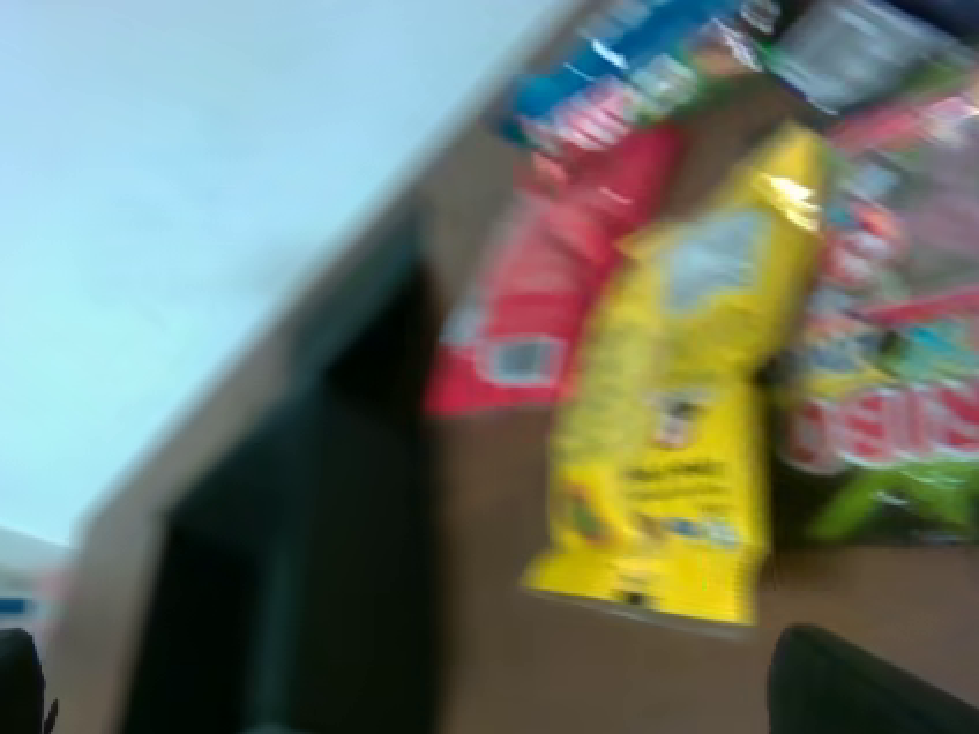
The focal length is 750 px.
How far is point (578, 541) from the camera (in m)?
0.292
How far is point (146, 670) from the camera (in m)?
0.458
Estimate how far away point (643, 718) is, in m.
0.257
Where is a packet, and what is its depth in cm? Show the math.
Location: (959, 395)
Opposite edges: (959, 88), (959, 538)
Apparent size = 538 - 88 = 450 px
Physical size: about 13.1 cm
Distance from the camera = focal length * physical size / apparent size = 750 * 13.1 / 450 = 21.8 cm
